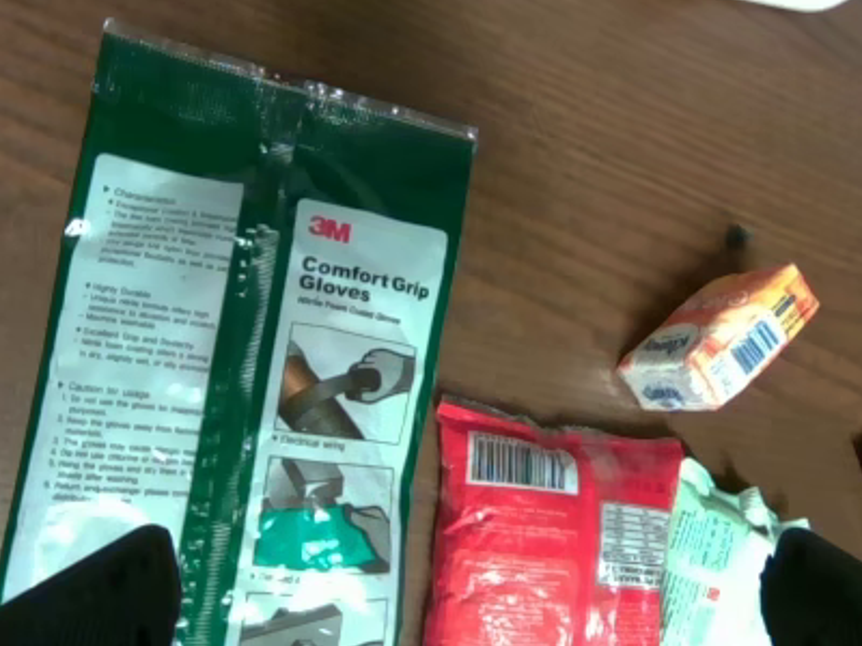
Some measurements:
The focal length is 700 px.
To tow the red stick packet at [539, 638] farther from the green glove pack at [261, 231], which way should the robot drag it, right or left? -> right
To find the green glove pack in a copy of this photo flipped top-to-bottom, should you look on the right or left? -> left
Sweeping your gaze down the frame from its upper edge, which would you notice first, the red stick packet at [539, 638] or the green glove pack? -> the green glove pack
